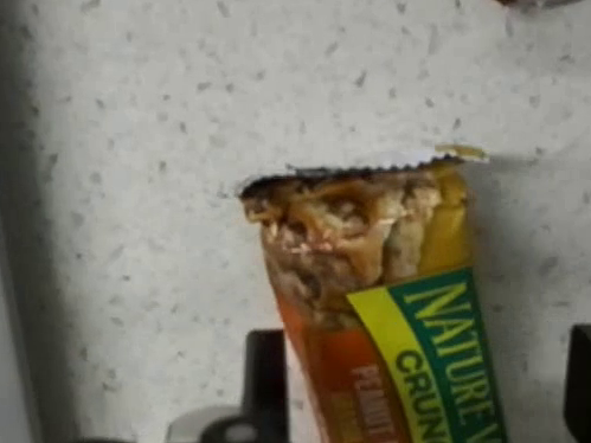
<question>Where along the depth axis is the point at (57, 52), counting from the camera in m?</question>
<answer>0.181 m.</answer>
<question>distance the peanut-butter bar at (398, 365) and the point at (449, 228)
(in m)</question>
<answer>0.030 m.</answer>
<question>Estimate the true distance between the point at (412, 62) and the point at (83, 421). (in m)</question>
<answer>0.112 m.</answer>
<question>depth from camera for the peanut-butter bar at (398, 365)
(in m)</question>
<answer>0.174 m.</answer>
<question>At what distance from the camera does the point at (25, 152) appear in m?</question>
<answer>0.186 m.</answer>
